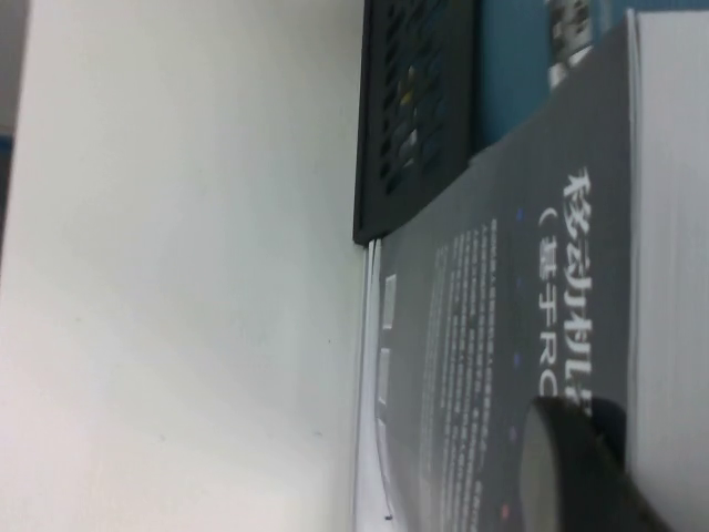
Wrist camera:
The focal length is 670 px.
The distance from the camera to the point at (33, 366) is 32.4 cm.
The distance from the camera to the point at (392, 26) is 39.1 cm.
The distance from the camera to the point at (359, 174) is 40.4 cm.
The distance from the camera to the point at (319, 462) is 37.7 cm.
The distance from the camera to the point at (256, 122) is 39.9 cm.
The distance from the camera to the point at (355, 258) is 41.1 cm.
The scene depth at the point at (185, 43) is 38.8 cm.
